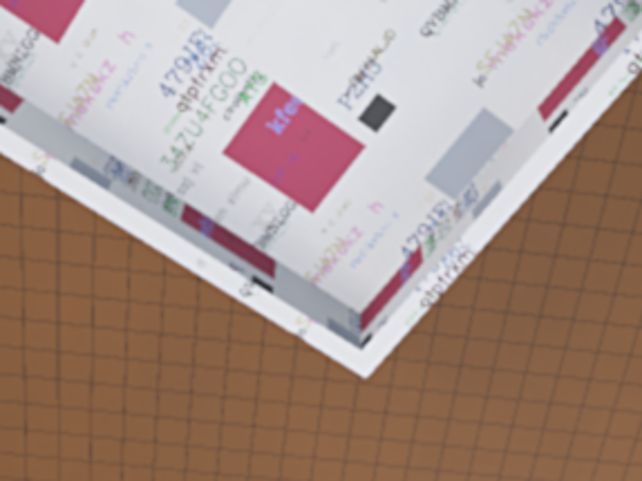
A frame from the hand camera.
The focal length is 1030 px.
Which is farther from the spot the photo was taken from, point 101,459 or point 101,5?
point 101,459

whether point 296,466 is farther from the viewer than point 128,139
Yes.

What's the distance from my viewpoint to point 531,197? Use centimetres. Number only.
30.6

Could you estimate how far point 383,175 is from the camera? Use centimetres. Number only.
30.0

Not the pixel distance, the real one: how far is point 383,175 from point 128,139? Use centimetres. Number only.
7.4

